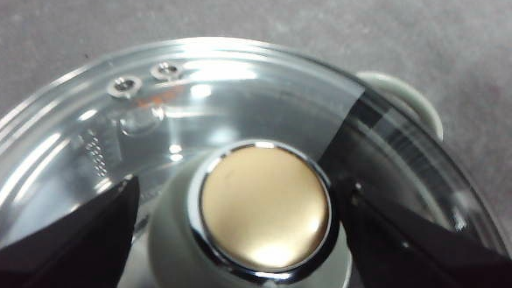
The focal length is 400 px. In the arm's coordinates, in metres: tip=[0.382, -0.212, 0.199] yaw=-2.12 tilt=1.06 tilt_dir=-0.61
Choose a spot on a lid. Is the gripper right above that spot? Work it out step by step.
Lid: at (145, 111)
Where the gripper would land: (238, 187)
Gap right in the picture: about -0.044 m
Gap up in the picture: about 0.072 m
Picture right, in the arm's axes = (cos(yaw), sin(yaw)) = (cos(-2.12), sin(-2.12)) = (-0.522, -0.853)
Picture up, in the arm's axes = (-sin(yaw), cos(yaw)) = (0.853, -0.522)
Move = gap right * picture right + gap up * picture up = -0.044 * (-0.522, -0.853) + 0.072 * (0.853, -0.522) = (0.084, 0.000) m
Target = tip + move = (0.382, -0.212) + (0.084, 0.000) = (0.466, -0.212) m
Distance to move = sqrt(0.084^2 + 0.000^2) = 0.084 m
Lined up (within 0.02 m)? 0.084 >= 0.02, so no
